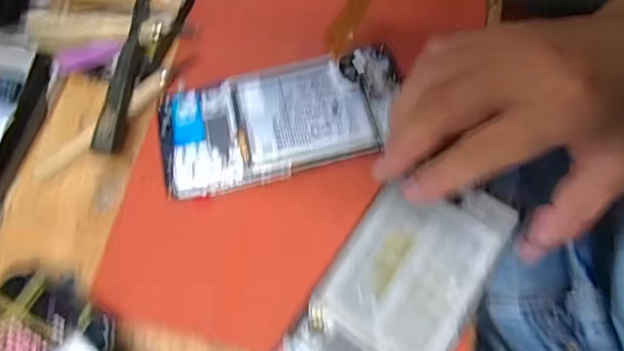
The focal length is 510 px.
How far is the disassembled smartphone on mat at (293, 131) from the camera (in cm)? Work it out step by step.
Opposite edges: (159, 144), (400, 83)
True span ≈ 15.5 cm
Span in pixels = √((400 − 159)² + (144 − 83)²) = 249 px
Distance = focal length × true span / span in pixels = 510 × 15.5 / 249 = 31.7 cm
